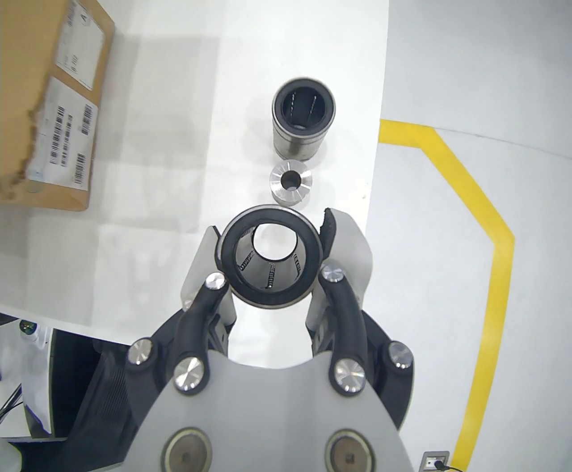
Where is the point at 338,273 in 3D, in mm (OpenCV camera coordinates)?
(24, 18, 84)

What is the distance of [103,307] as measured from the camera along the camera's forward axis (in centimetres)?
24.5

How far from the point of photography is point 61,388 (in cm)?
49.0

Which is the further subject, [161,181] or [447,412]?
[447,412]

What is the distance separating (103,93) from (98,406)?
71.9cm

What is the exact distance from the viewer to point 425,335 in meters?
0.809

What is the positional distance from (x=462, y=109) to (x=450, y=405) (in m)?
1.239

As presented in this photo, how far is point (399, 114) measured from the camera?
2.700 feet

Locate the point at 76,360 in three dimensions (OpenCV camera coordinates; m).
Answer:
(-0.530, 0.351, 0.519)

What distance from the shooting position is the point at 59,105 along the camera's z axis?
192 mm

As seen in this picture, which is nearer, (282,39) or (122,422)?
(282,39)

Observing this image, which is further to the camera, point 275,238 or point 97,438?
point 97,438

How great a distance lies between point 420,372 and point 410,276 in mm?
398

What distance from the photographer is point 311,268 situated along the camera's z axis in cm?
9.2

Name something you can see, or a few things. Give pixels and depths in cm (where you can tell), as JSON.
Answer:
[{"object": "small metal bushing", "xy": [292, 183], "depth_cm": 19.5}, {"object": "metal cylindrical bearing", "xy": [270, 263]}, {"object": "larger linear bearing", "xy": [303, 116], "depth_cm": 21.5}]

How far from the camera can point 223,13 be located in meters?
0.237

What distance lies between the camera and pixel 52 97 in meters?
0.185

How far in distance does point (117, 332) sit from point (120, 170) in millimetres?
192
